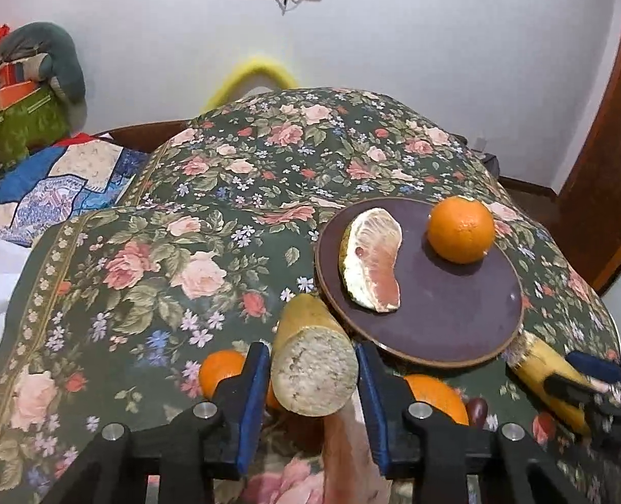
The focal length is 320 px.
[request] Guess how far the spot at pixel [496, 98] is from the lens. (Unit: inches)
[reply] 54 inches.
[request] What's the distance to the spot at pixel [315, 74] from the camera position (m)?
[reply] Depth: 1.28 metres.
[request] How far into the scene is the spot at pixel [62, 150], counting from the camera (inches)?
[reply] 27 inches from the camera.
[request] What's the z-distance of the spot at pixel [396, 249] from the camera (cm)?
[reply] About 28 centimetres.
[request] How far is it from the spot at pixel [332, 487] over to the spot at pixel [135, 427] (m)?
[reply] My estimate is 0.11 metres.
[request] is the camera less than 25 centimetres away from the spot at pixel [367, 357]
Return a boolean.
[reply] True
